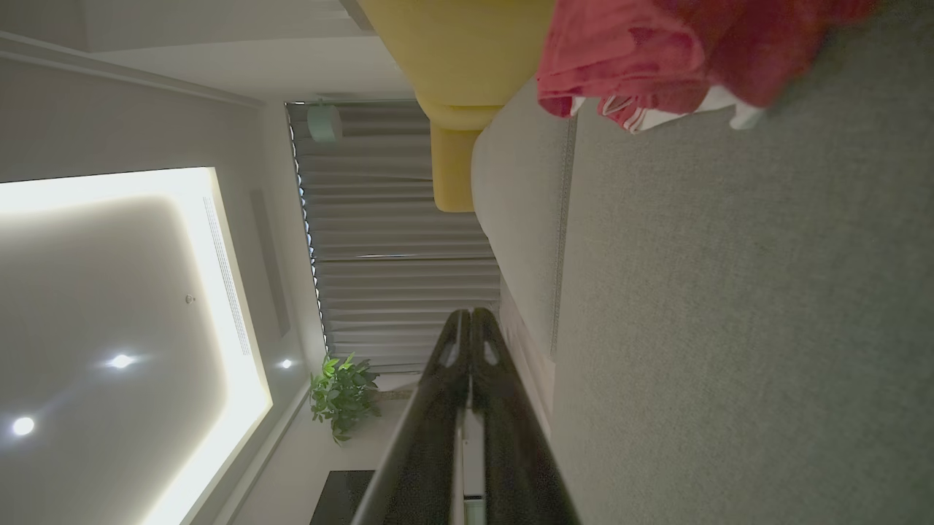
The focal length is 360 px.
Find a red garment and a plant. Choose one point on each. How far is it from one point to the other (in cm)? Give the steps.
Red garment: pixel (643, 52), depth ≈ 9.8 cm
Plant: pixel (341, 402), depth ≈ 336.3 cm
Gap in the image plane ≈ 164.9 cm
Depth gap = 336.3 − 9.8 = 326.5 cm
Total distance = √(gap in the image plane² + depth gap²) = √(164.9² + 326.5²) = 365.8 cm
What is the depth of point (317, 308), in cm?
397.2
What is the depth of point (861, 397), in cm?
10.6
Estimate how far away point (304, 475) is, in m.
2.862
